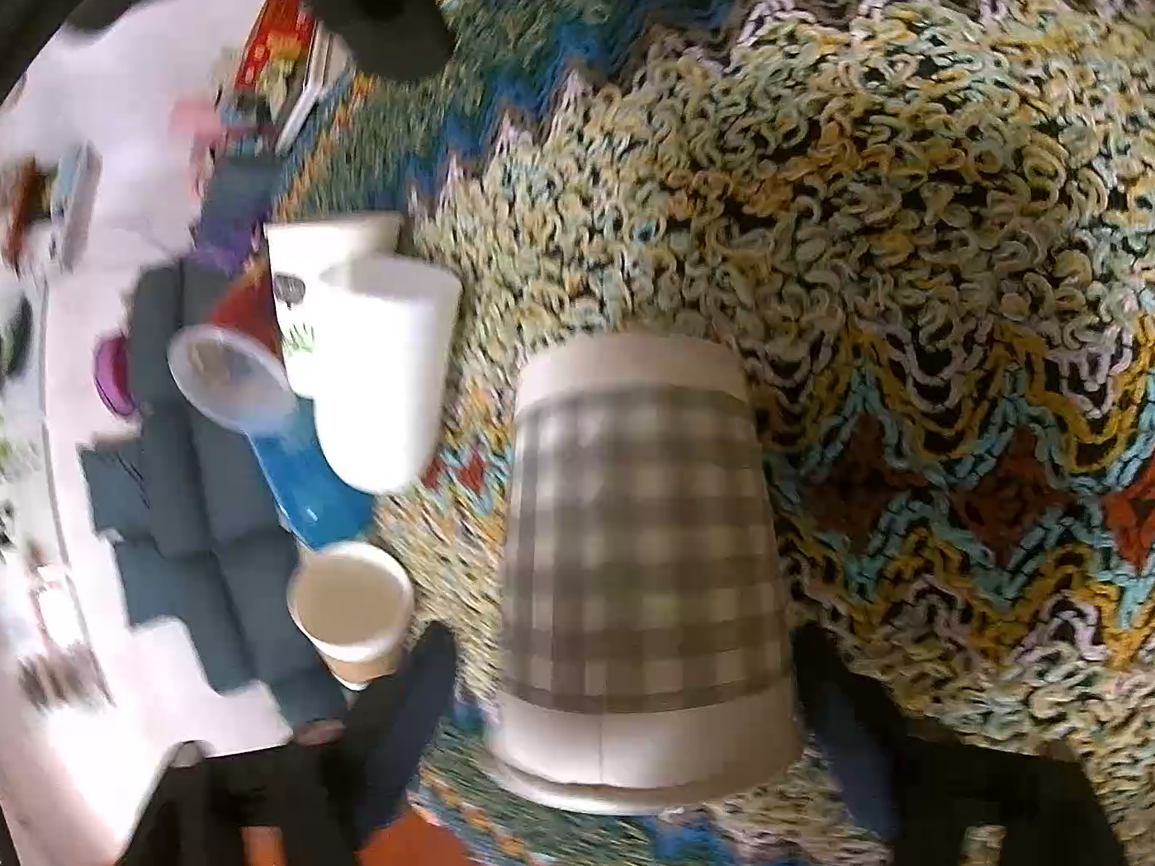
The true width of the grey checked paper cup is 5 cm.
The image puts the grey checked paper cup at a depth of 8 cm.
